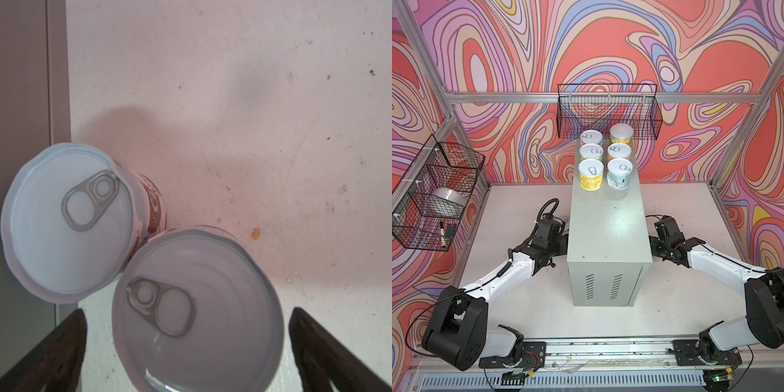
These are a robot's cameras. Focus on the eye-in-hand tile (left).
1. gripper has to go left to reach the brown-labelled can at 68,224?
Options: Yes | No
Yes
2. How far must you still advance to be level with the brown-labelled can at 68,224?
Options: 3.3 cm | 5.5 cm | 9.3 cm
3.3 cm
